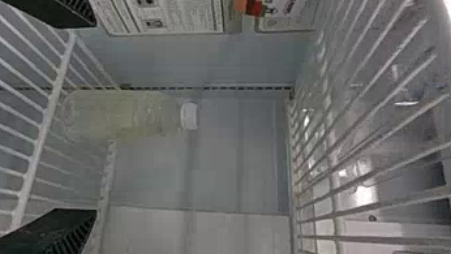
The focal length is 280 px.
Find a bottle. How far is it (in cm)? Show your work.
Pixel: (125, 115)
Edges: (63, 117), (196, 112)
Apparent size = √((196 − 63)² + (117 − 112)²) = 133 px
Real size ≈ 15.3 cm
Depth = focal length × real size ÷ apparent size = 280 × 15.3 ÷ 133 = 32.2 cm
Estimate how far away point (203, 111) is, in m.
0.473
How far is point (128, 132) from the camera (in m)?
0.313
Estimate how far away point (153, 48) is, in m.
0.372
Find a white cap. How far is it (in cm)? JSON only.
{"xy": [188, 108], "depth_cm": 31.5}
